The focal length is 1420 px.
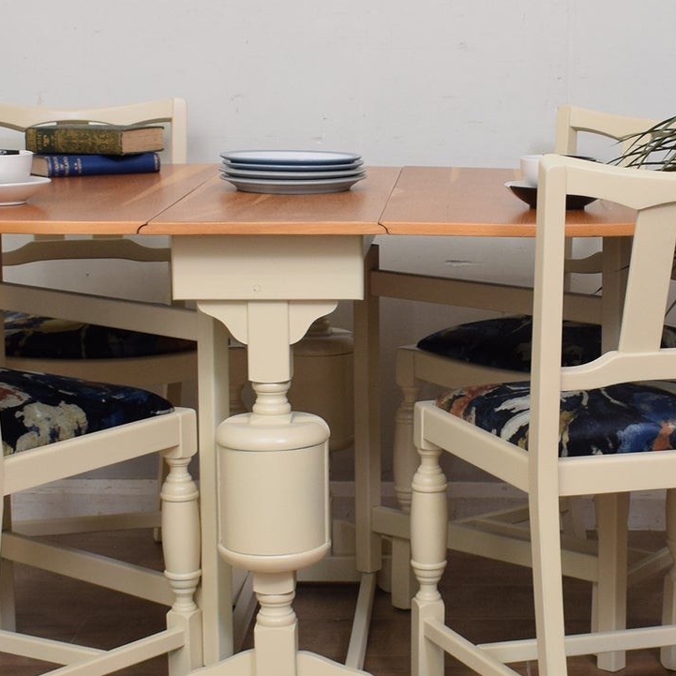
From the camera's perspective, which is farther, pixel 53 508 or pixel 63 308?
pixel 53 508

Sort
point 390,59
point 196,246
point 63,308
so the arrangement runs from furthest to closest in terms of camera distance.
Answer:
1. point 390,59
2. point 63,308
3. point 196,246

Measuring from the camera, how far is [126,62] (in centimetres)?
329

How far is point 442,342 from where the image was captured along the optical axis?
8.98 ft

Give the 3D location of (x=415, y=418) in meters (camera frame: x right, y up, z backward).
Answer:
(0.13, -0.13, -2.30)

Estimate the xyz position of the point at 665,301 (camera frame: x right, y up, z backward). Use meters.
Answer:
(0.44, 0.05, -1.92)

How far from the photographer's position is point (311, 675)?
2249mm

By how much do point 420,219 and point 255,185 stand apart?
39 centimetres

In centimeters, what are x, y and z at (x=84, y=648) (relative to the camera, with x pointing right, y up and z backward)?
(-41, -50, -227)

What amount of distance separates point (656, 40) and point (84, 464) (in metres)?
1.76

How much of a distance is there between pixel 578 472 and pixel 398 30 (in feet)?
5.03

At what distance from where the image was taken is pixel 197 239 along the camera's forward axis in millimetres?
2097

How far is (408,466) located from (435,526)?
0.54 m

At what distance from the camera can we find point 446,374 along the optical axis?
270cm

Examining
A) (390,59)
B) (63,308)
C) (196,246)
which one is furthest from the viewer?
(390,59)

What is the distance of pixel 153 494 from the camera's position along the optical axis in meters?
3.47

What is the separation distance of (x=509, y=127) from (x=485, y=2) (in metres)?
0.28

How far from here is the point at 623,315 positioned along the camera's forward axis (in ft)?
6.97

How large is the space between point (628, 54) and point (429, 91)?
0.45 m

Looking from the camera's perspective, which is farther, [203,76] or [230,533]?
[203,76]

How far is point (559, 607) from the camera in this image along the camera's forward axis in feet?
6.68

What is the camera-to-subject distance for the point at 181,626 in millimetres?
2320

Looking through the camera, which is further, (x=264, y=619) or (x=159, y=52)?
(x=159, y=52)
